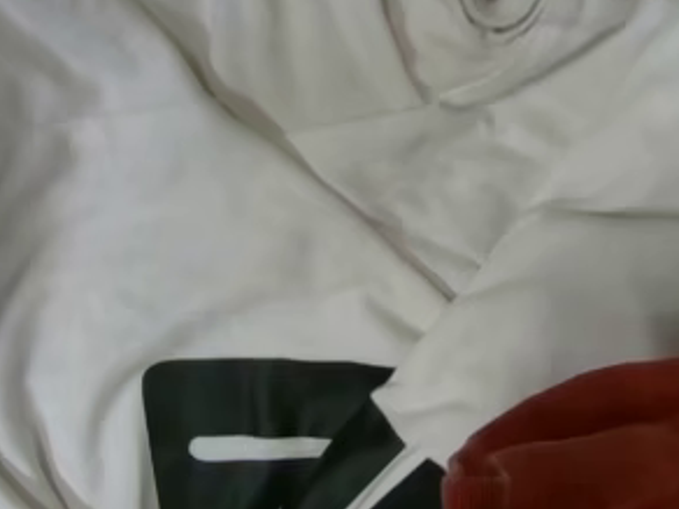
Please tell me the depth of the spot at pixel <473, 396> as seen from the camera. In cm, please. roughly 17.3 centimetres
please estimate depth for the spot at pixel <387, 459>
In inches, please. roughly 7.2 inches
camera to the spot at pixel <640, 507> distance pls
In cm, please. roughly 16.3 centimetres
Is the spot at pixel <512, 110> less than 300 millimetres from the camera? yes
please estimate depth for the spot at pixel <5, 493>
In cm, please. roughly 21.0 centimetres
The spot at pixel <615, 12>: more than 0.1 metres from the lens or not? yes
